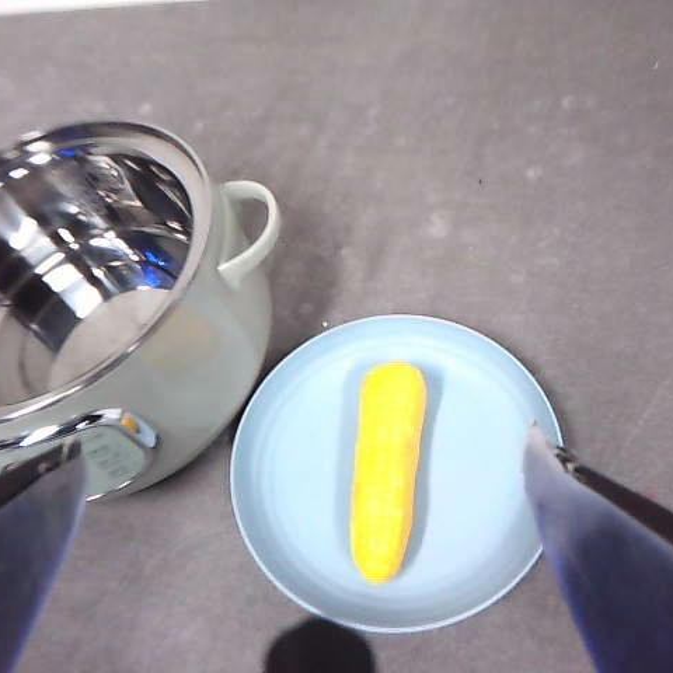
To point right at the light-blue plate near <474, 543>, I need to shift 9.5 centimetres to the right and 17.1 centimetres down.
The corn near <393, 389> appears at a camera distance of 38.9 centimetres.
Measured against the claw, the corn near <393, 389> lies right.
